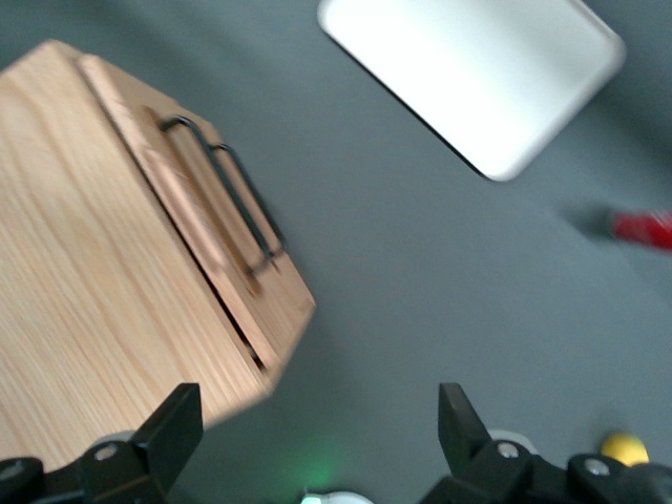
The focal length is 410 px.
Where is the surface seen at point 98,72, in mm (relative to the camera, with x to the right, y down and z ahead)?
(-185, -137, 305)

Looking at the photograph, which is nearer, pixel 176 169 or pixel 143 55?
pixel 176 169

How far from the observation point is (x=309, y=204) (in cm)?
65.4

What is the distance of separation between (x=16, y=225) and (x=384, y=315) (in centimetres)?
49.8

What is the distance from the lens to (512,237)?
0.641 meters

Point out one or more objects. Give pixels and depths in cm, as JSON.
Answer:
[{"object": "top drawer", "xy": [194, 210], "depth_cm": 32.0}, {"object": "cabinet", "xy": [96, 273], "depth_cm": 31.9}]

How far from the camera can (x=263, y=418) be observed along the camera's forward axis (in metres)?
0.704

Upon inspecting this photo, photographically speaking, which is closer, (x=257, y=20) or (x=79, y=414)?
(x=79, y=414)

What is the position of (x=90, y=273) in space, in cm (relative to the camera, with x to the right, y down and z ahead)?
(-19.9, 1.7, 31.9)

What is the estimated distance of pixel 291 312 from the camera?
47.5cm

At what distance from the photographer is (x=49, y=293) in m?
0.325

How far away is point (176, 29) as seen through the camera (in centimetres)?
63.3

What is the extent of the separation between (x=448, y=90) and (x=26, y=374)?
2.047 ft

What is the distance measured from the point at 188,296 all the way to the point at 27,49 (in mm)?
628

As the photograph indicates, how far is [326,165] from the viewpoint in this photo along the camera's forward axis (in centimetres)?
64.5

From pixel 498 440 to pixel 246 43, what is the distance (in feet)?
2.213

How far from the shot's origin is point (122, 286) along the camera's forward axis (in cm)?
31.8

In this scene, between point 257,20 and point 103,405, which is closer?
point 103,405
